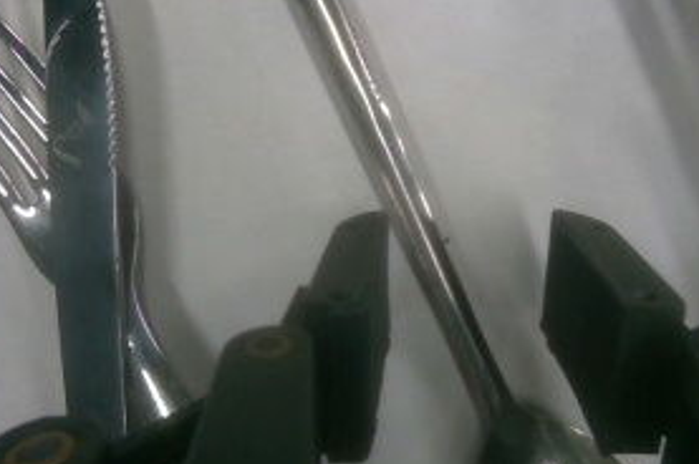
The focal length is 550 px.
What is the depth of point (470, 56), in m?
0.12
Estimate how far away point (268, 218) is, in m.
0.11
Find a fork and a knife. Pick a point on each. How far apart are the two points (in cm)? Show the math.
Fork: pixel (18, 182), depth ≈ 11.0 cm
Knife: pixel (82, 160), depth ≈ 10.1 cm
Difference across the image ≈ 1.8 cm
Depth difference = 11.0 - 10.1 = 0.9 cm
Distance = √(difference across the image² + depth difference²) = √(1.8² + 0.9²) = 2.0 cm
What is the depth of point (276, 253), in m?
0.11
